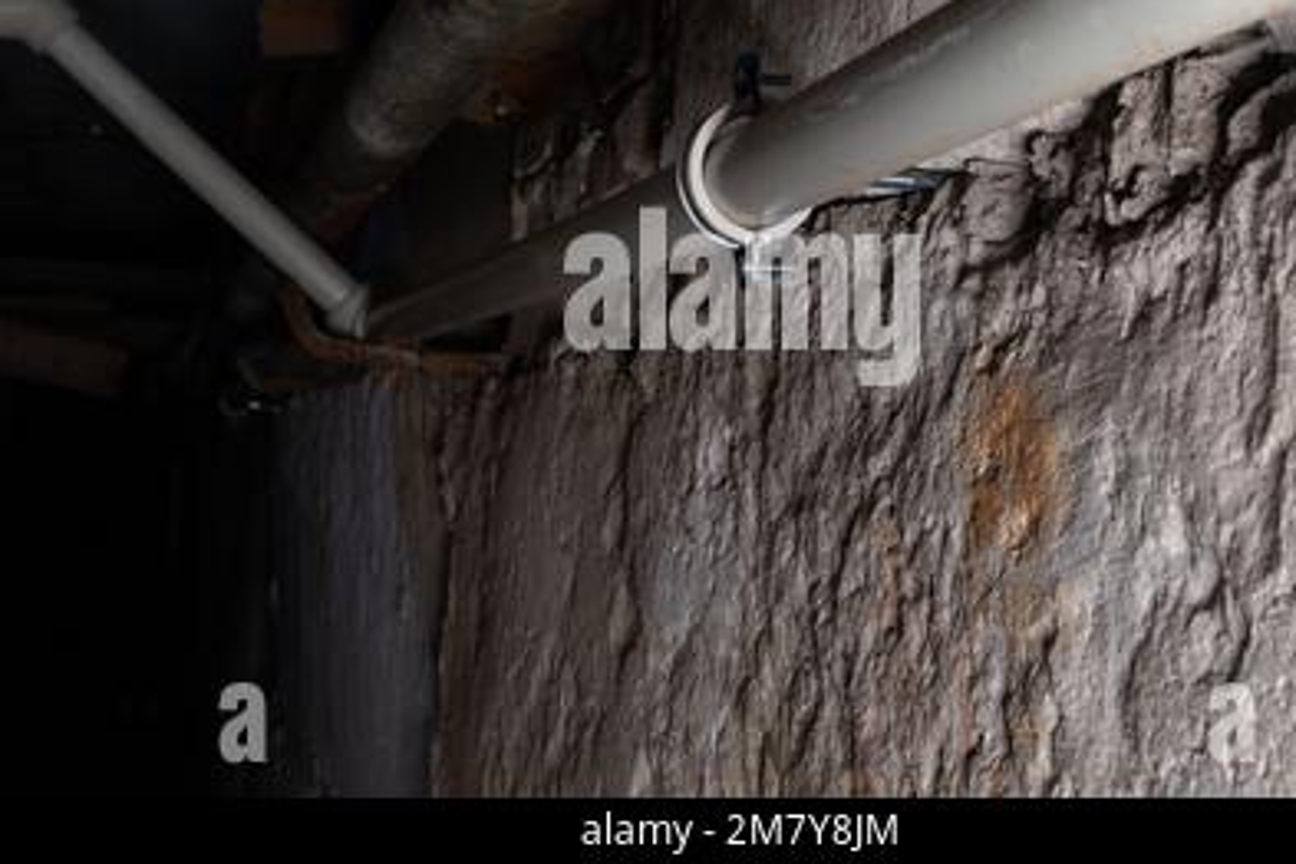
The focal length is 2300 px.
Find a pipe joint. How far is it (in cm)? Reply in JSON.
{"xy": [710, 206], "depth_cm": 214.9}
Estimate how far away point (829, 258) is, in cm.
237.7
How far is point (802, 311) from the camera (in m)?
2.435
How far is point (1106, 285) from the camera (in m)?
1.947
